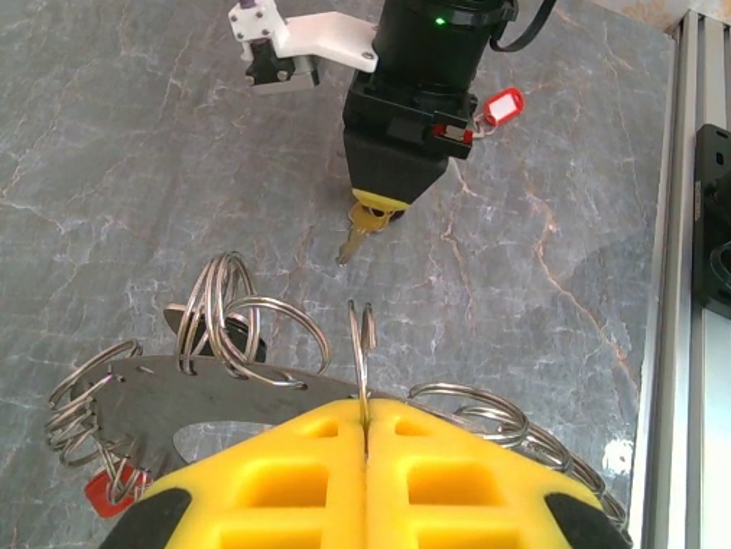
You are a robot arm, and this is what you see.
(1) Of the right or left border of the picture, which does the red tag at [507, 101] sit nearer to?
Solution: right
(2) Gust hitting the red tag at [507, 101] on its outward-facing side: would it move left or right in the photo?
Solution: left
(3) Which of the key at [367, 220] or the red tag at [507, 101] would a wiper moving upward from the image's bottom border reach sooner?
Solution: the key
